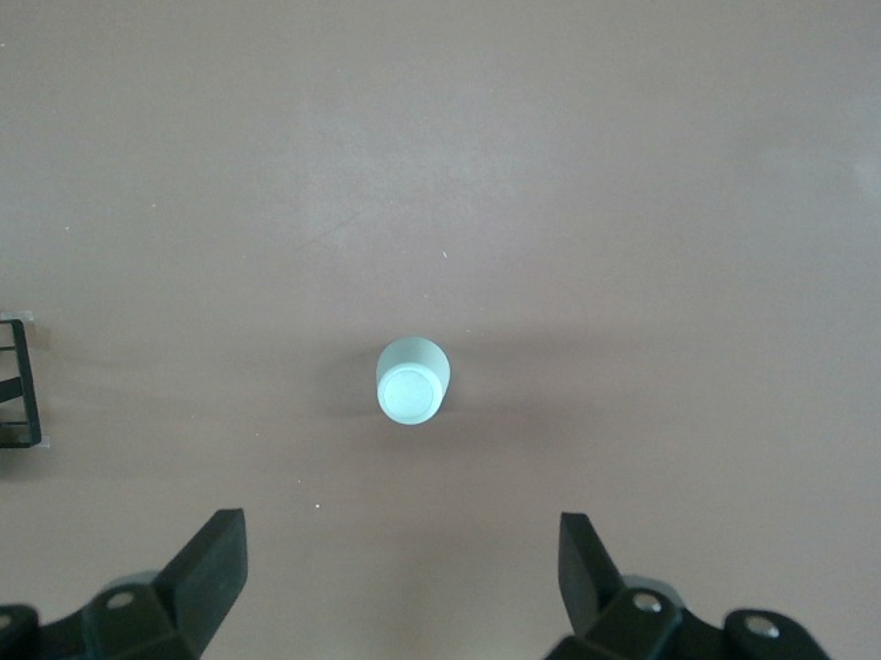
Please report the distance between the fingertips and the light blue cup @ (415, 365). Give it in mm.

roughly 299 mm

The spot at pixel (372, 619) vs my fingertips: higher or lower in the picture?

lower

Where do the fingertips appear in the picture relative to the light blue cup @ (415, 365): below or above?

below

